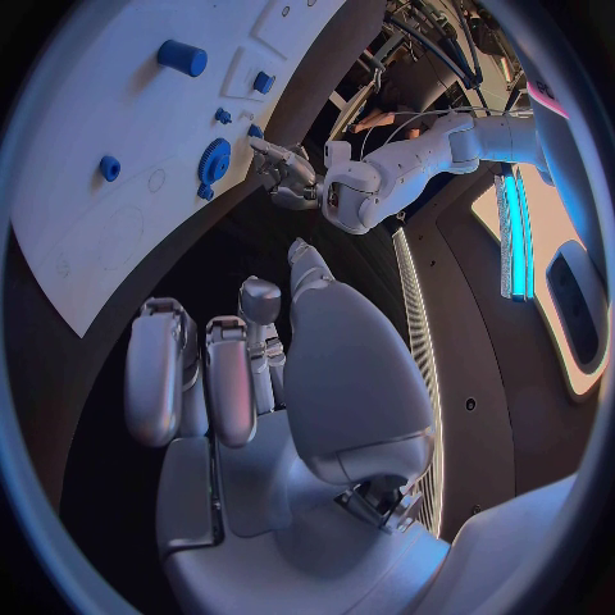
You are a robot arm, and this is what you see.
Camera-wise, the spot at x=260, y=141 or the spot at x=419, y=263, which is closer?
spot at x=260, y=141
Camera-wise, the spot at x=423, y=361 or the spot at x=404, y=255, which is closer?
spot at x=423, y=361
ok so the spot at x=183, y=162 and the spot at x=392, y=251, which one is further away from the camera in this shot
spot at x=392, y=251
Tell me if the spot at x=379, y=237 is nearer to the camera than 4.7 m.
Yep
